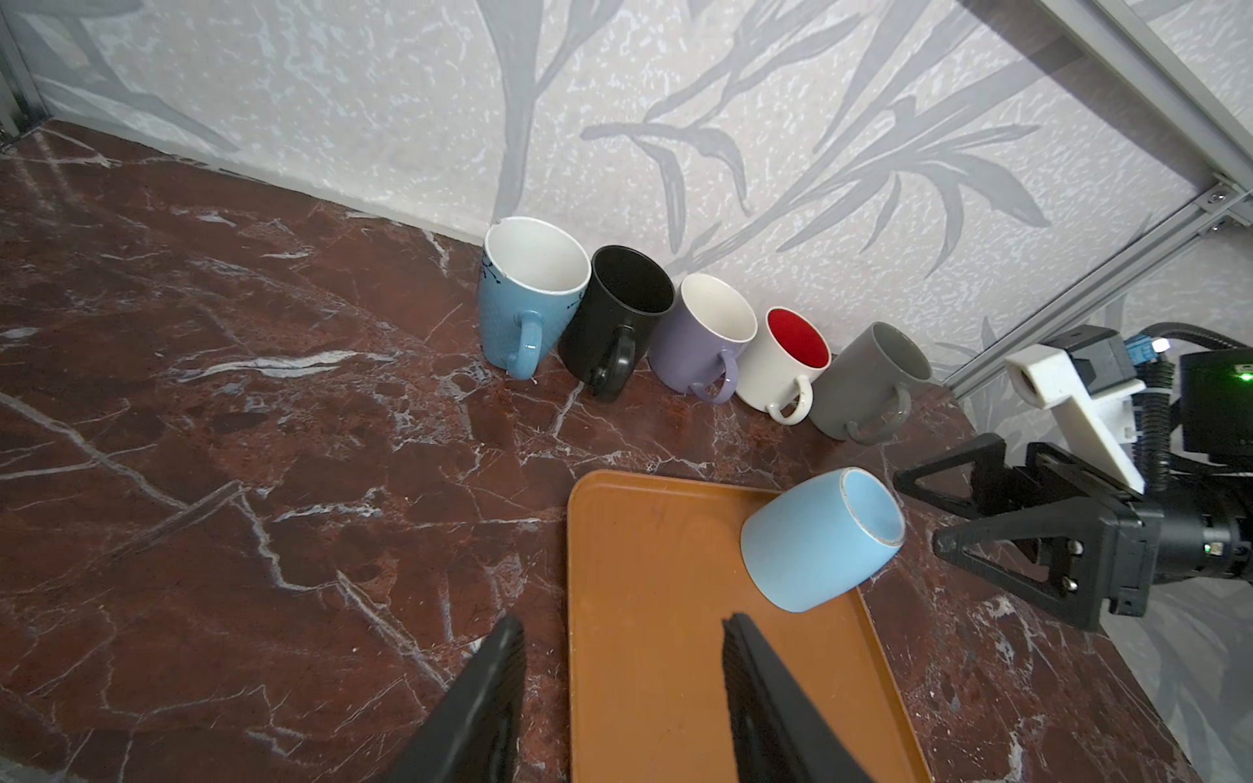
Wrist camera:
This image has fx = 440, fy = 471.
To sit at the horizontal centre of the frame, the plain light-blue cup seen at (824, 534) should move left.
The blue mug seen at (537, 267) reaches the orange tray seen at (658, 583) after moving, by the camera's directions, 4.0 inches right, 9.2 inches down and 1.9 inches back.
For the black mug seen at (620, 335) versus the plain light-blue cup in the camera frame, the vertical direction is up.
